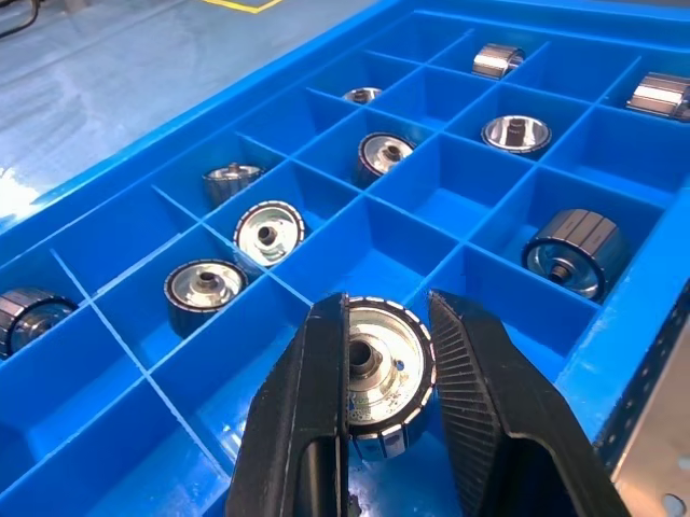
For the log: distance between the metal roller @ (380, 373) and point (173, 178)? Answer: 166 millimeters
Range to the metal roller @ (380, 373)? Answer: 97 millimeters
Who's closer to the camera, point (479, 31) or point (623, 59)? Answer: point (623, 59)
